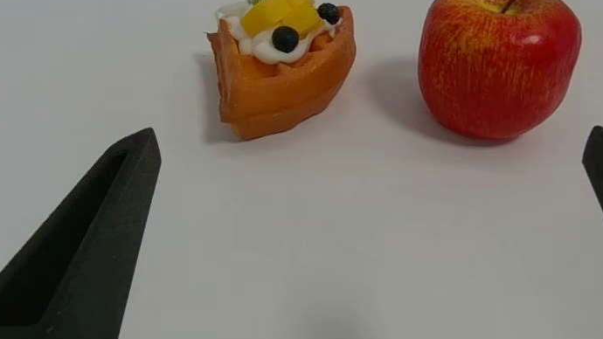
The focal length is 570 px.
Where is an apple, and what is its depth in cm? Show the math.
Location: (501, 31)
Opposite edges: (420, 46), (572, 74)
Apparent span = √((572 − 420)² + (74 − 46)²) = 155 px
Actual span ≈ 7.3 cm
Distance from the camera = focal length × actual span / apparent span = 570 × 7.3 / 155 = 26.8 cm
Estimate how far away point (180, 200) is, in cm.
24.9
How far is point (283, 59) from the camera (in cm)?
27.1
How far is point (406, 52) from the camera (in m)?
0.362
